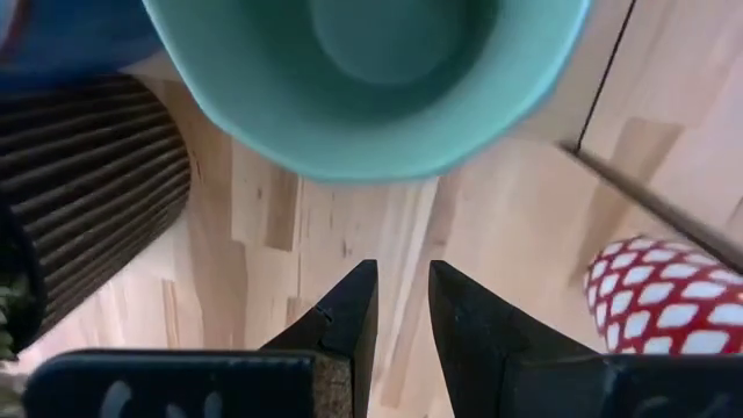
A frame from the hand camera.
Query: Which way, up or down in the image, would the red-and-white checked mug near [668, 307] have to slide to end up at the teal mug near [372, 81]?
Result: up
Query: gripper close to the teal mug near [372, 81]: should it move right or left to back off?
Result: right
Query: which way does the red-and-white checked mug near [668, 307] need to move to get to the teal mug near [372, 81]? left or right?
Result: left
